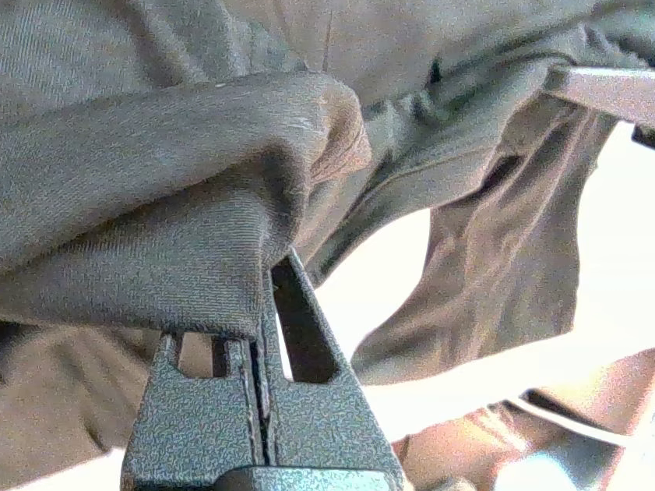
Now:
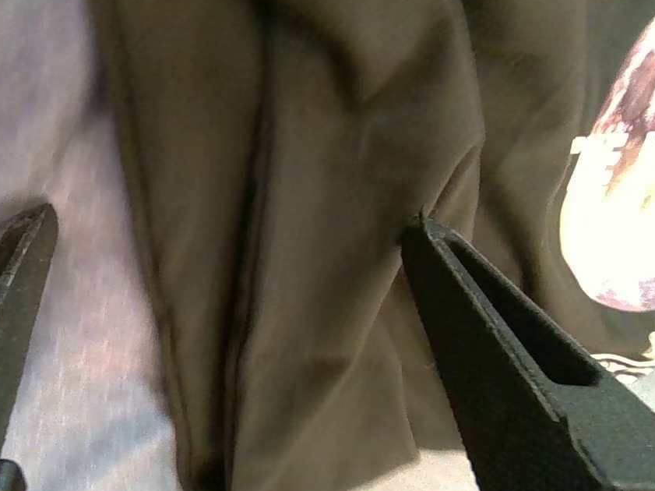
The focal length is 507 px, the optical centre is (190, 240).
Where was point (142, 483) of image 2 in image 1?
out of view
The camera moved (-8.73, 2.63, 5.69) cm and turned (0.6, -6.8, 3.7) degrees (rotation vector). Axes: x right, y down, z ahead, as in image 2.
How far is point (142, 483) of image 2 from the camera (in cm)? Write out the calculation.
Same point in image 1: out of view, so can't triangulate
Depth by eye ~ 16.3 cm
